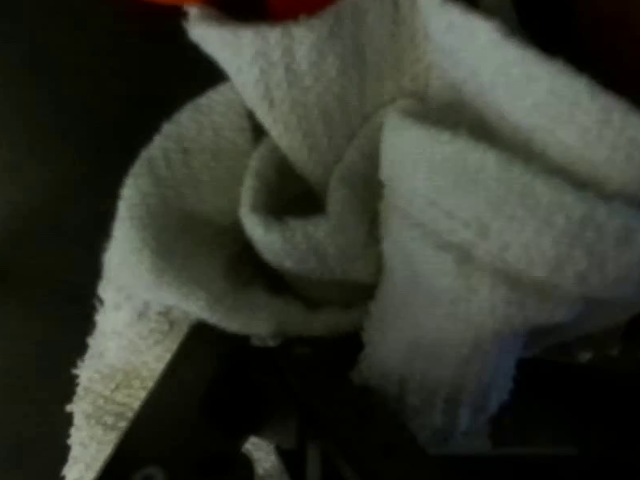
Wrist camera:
Query: The spot at pixel 39,288 — depth in centimetres? Return JSON.
Result: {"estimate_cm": 15.1}
Query: How much farther than the white towel @ 476,206 is the spot at pixel 117,168 from the camera in centimetres? Return JSON.
Result: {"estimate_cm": 2.7}
Query: The spot at pixel 413,363 — depth in centimetres? Return JSON.
Result: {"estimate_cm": 12.0}
